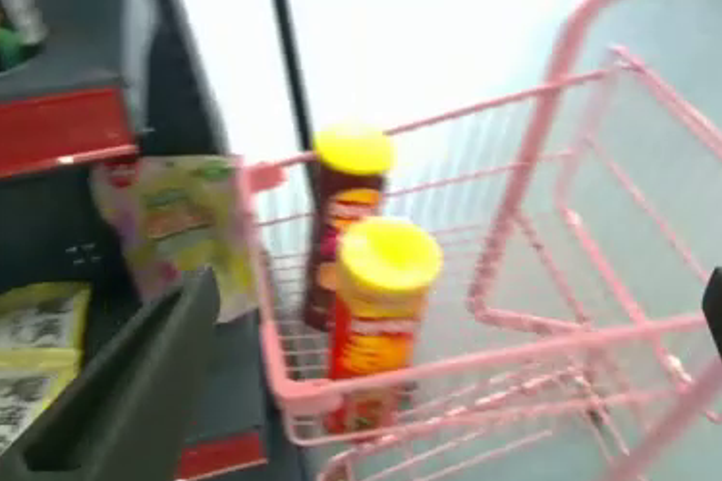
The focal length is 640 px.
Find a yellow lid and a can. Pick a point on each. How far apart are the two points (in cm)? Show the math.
Yellow lid: at (350, 145), depth ≈ 52.5 cm
Can: at (388, 250), depth ≈ 43.3 cm
Offset in the image plane ≈ 10.1 cm
Depth offset = 52.5 − 43.3 = 9.2 cm
Distance = √(offset in the image plane² + depth offset²) = √(10.1² + 9.2²) = 13.7 cm
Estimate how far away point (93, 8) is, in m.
0.437
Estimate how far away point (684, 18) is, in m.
2.470
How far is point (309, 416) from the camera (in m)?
0.474
